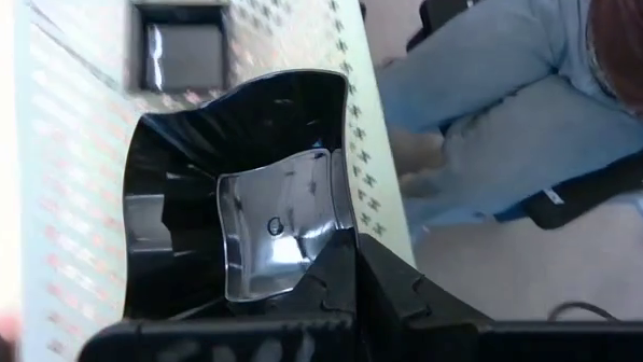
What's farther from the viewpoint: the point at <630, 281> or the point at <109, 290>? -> point at <630, 281>
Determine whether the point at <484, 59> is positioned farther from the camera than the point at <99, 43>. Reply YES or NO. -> YES
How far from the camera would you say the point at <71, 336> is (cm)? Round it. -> 19
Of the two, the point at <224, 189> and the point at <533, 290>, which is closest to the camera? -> point at <224, 189>
